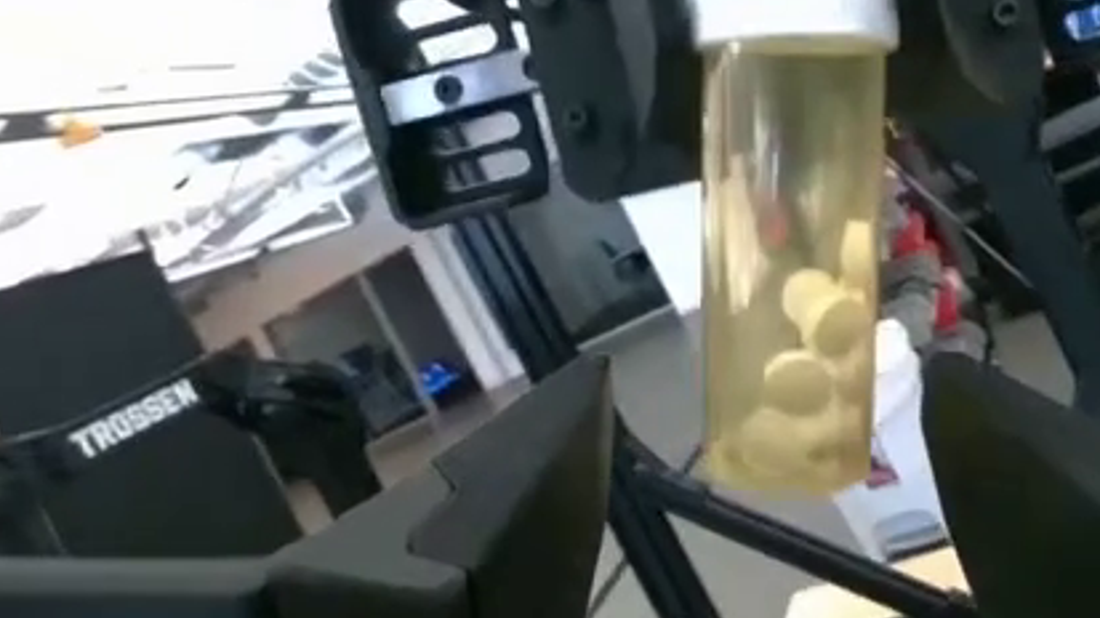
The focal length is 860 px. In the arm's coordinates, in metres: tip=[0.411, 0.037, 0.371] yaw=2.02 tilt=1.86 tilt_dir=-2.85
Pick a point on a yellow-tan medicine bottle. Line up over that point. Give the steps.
Yellow-tan medicine bottle: pixel (792, 262)
Where the gripper would land: (766, 384)
Error right in the image: about 0.010 m
Error up in the image: about -0.005 m (as if seen from straight overhead; perspective puts the point's pixel above the landing spot)
Image right, in the arm's axes = (cos(yaw), sin(yaw)) = (cos(2.02), sin(2.02)) = (-0.434, 0.901)
Image up, in the arm's axes = (-sin(yaw), cos(yaw)) = (-0.901, -0.434)
Move = error right * image right + error up * image up = 0.010 * (-0.434, 0.901) + (-0.005) * (-0.901, -0.434) = (0.000, 0.011) m
New position = tip + move = (0.411, 0.037) + (0.000, 0.011) = (0.411, 0.048) m
Distance to move = sqrt(0.000^2 + 0.011^2) = 0.011 m
Lined up already (within 0.02 m)? 0.011 < 0.02, so yes
